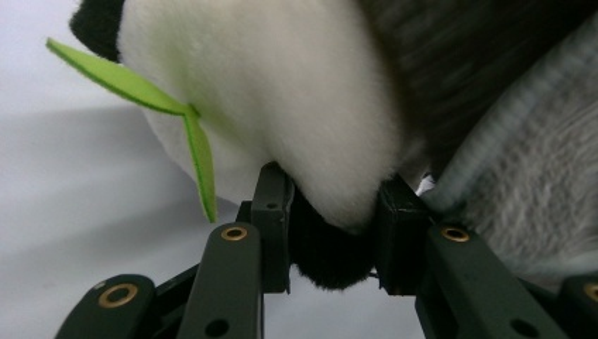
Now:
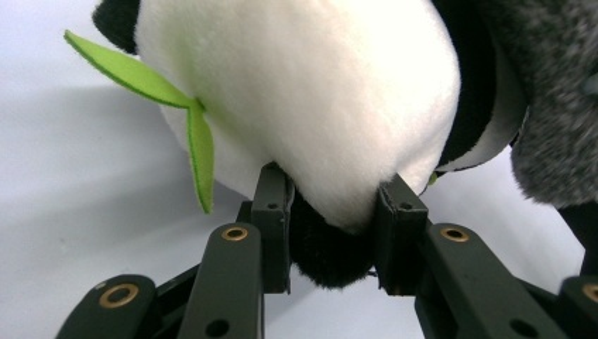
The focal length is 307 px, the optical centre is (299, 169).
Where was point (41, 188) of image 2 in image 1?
out of view
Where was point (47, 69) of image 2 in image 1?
out of view
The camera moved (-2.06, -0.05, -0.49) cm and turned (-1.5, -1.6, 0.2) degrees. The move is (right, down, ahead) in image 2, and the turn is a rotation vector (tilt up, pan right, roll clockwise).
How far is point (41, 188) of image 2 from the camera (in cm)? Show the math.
Same point in image 1: out of view, so can't triangulate
Depth ≈ 11.9 cm
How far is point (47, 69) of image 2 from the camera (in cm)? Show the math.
Same point in image 1: out of view, so can't triangulate
Depth ≈ 14.0 cm
